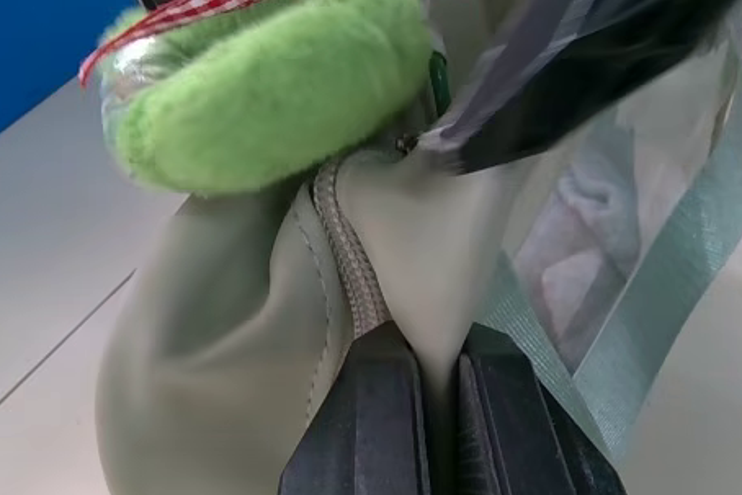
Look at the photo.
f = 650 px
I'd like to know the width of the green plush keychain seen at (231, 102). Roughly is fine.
3 centimeters
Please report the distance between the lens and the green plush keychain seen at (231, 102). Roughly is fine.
9 centimeters
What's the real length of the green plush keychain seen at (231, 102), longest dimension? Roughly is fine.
5 centimeters
